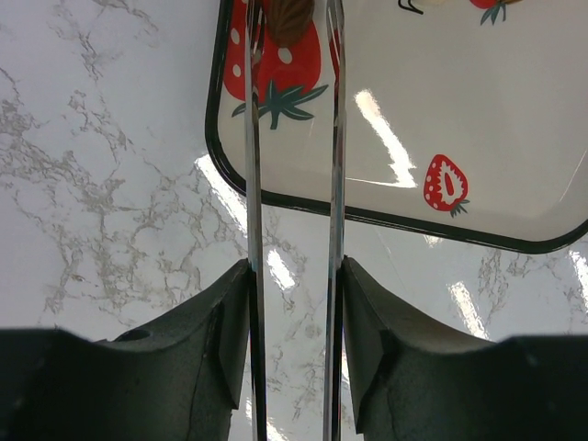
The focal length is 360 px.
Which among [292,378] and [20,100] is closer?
[20,100]

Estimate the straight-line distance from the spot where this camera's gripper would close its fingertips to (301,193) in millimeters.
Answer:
92

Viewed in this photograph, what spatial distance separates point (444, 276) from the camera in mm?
270

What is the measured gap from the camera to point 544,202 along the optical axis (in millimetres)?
249

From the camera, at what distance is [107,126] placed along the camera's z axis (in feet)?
0.719

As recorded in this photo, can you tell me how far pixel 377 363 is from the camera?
7.7cm

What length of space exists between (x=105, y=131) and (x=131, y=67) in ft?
0.140

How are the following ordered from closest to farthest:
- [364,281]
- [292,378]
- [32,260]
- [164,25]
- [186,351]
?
[186,351], [364,281], [164,25], [32,260], [292,378]

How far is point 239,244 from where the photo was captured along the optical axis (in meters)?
0.252

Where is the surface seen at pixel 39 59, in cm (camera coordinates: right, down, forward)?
(-14.9, -9.3, 20.4)

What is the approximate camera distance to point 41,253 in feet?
0.808

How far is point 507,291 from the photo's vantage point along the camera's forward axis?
27.8 centimetres

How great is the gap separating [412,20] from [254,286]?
0.574ft

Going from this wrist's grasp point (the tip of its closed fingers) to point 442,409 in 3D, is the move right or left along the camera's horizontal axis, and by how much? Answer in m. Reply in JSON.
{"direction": "right", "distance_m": 0.022}

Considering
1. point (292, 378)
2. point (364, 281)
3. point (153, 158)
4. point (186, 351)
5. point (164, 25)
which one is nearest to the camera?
point (186, 351)

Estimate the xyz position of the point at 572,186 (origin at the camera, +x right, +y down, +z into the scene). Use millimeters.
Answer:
(188, -24, 245)

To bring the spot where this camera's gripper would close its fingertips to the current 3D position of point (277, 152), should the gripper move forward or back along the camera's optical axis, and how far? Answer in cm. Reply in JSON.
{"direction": "forward", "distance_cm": 7.7}

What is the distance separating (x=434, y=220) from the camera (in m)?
0.245

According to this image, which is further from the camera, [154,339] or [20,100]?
[20,100]

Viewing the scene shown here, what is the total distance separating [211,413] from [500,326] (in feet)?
0.926

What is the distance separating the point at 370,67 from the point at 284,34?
54 millimetres

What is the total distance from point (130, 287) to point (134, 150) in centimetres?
10.0

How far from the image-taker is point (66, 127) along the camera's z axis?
0.218m

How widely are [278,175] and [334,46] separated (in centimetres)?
8.2

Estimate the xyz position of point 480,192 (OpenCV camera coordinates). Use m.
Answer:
(0.124, -0.020, 0.244)

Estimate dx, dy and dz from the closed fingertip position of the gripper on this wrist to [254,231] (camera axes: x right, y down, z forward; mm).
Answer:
(-28, -12, 96)

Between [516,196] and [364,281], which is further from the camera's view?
[516,196]
